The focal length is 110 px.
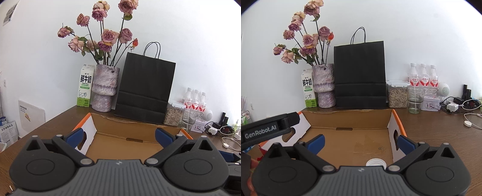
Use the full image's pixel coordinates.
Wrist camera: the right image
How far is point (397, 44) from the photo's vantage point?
0.514 metres

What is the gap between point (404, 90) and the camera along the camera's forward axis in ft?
1.626

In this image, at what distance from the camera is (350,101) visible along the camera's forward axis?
0.555 m

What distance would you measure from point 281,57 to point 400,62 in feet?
2.866

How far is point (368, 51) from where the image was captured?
0.464 m

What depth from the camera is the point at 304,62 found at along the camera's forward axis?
638 millimetres

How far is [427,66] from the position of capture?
1.698 feet

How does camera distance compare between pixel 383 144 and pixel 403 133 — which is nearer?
pixel 403 133

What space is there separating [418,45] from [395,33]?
14.8cm

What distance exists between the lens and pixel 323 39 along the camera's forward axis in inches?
16.44

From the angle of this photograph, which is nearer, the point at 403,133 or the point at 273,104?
the point at 403,133

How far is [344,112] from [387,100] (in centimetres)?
27.4

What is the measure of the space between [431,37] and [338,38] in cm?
54.8

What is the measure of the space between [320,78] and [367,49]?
272 mm

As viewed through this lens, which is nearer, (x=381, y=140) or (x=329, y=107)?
(x=381, y=140)

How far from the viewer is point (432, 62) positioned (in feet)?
1.670

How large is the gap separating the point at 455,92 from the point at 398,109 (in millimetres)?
441

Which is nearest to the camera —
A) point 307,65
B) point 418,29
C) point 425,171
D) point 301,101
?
point 425,171

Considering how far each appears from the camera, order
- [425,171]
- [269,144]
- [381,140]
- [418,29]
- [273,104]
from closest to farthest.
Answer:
[425,171] → [269,144] → [381,140] → [418,29] → [273,104]

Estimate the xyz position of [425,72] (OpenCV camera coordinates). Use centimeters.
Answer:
(33.9, -19.4, 50.6)

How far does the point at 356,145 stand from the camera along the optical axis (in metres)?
0.298

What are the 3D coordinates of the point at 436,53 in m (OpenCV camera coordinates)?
(0.430, -0.320, 0.482)

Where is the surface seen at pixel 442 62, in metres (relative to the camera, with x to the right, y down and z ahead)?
(0.478, -0.271, 0.493)
